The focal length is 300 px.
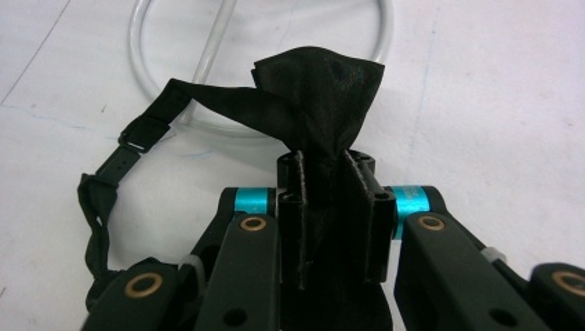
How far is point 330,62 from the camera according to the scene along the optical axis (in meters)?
0.09

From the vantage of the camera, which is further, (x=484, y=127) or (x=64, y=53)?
(x=64, y=53)

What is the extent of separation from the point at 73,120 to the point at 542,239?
214 millimetres

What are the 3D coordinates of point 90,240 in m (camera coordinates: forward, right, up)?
(0.123, -0.084, -0.031)

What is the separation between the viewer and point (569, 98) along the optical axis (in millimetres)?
132

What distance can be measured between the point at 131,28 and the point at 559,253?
0.22 meters

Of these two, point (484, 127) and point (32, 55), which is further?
point (32, 55)

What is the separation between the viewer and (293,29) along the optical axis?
0.15m

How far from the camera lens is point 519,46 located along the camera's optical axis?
0.14 m

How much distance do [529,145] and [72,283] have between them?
200mm

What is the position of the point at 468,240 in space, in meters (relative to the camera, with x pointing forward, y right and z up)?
(0.064, 0.038, -0.016)

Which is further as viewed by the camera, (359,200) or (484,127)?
(484,127)

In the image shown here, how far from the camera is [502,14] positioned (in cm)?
14.8

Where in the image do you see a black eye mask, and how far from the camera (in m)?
[318,104], 0.093 m

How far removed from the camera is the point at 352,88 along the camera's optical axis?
0.10 m

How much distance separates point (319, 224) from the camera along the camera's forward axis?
88 mm

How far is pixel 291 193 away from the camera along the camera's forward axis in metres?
0.08

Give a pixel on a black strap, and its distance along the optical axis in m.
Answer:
[113,171], 0.132 m

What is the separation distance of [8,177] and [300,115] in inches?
5.70
